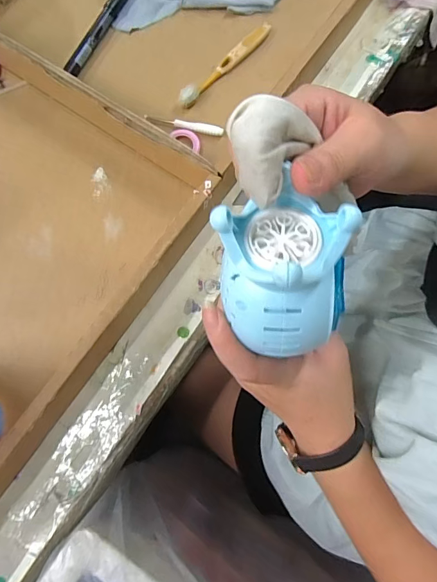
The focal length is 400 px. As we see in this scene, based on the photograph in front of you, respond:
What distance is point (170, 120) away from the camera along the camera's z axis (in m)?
0.399

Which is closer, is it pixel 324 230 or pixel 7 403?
pixel 324 230

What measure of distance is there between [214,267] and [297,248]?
198 mm

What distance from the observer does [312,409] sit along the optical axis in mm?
258

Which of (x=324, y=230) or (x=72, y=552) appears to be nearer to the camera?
(x=324, y=230)

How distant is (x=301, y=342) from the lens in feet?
0.655

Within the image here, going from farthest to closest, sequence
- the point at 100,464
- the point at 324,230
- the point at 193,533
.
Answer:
1. the point at 193,533
2. the point at 100,464
3. the point at 324,230

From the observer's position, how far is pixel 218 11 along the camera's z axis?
0.423 m

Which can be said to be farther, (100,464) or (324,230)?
(100,464)

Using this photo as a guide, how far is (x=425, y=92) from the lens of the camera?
2.695 feet

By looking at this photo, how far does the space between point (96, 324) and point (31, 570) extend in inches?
7.83

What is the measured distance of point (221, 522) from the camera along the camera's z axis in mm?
568

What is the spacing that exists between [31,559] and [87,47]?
0.481 metres

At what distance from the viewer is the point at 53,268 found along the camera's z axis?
1.241 feet

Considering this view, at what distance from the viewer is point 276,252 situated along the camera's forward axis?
185mm

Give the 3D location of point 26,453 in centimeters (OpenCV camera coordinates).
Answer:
(-16.5, 13.9, 35.3)

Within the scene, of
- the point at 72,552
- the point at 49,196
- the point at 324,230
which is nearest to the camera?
the point at 324,230

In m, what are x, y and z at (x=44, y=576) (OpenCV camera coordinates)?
(-0.130, 0.212, 0.314)

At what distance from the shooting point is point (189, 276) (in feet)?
1.226

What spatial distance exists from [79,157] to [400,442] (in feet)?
1.231

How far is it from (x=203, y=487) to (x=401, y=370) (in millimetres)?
472

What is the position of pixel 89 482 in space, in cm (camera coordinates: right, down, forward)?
(-10.8, 15.9, 34.5)

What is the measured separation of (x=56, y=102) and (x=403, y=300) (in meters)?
0.391
